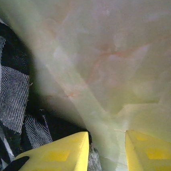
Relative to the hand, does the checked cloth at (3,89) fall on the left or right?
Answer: Left.
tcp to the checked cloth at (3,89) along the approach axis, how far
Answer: Approximately 2.1 cm.
